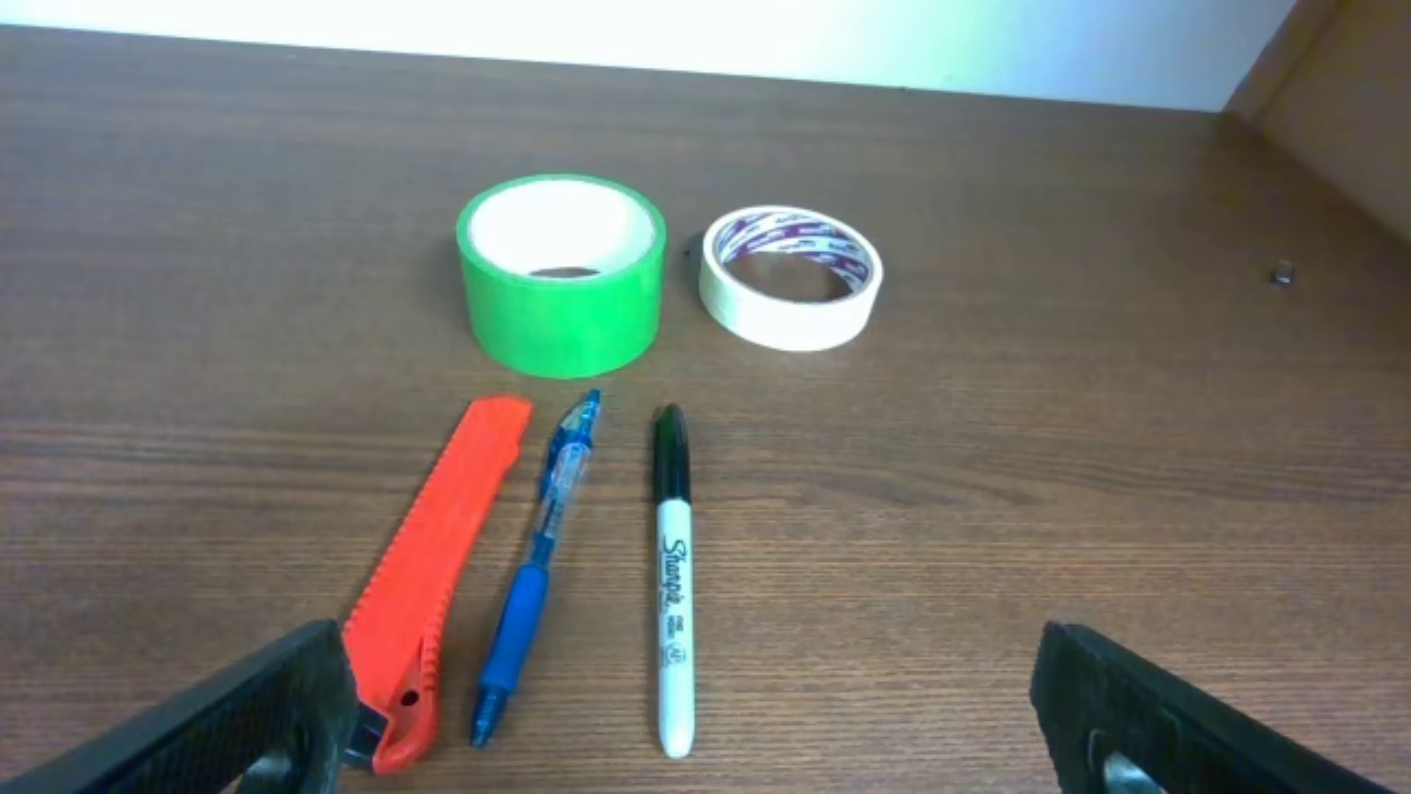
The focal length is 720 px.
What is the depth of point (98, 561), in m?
0.236
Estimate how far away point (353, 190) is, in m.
0.406
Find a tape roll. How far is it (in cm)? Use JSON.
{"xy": [561, 232], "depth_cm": 35.8}
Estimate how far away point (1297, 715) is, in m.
0.241
